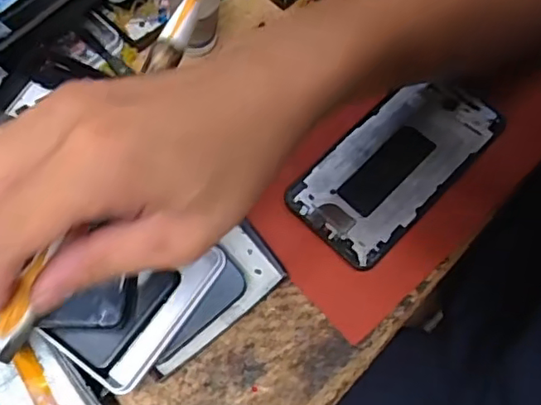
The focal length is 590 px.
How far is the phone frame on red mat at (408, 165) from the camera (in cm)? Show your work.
Edge pixels: (463, 90), (320, 237)
Physical size ≈ 14.3 cm
Size in the image = √((463 - 320)² + (237 - 90)²) = 205 px
Distance = focal length · physical size / size in the image = 590 · 14.3 / 205 = 41.2 cm
